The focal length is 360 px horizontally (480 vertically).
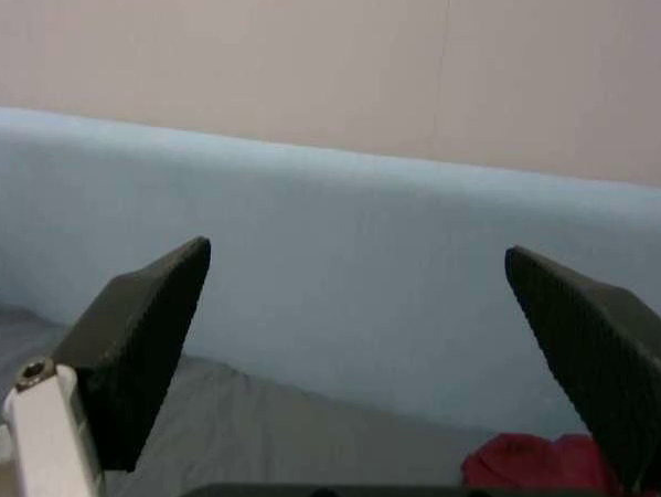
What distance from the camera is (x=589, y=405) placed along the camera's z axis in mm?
89

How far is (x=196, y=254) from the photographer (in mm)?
112

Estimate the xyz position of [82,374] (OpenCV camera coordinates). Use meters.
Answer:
(-0.048, 0.018, 0.068)

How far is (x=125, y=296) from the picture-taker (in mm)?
86

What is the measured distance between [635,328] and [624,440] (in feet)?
0.061

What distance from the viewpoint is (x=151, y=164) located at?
1.422 feet

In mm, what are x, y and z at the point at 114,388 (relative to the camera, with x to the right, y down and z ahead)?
(-43, 21, 70)

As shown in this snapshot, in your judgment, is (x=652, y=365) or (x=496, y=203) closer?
(x=652, y=365)

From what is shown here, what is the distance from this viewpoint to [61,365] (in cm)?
6.9

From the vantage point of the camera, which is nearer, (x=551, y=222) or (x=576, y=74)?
(x=551, y=222)

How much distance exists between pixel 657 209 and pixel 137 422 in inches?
16.69

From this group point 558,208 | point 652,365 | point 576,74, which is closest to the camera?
point 652,365

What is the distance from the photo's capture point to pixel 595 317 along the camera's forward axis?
0.086 m

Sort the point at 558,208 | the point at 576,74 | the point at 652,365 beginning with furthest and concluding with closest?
the point at 576,74 → the point at 558,208 → the point at 652,365

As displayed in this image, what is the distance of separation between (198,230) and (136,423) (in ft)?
1.334

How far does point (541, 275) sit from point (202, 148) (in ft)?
1.308

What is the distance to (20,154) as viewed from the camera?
0.470 meters

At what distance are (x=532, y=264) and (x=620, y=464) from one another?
44 millimetres

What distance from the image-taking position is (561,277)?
98 mm

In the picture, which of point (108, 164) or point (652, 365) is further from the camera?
point (108, 164)

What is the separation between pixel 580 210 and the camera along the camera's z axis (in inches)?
13.48

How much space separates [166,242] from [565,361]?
0.464 meters

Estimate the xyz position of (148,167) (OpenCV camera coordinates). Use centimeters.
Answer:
(-22.4, -7.5, 43.5)
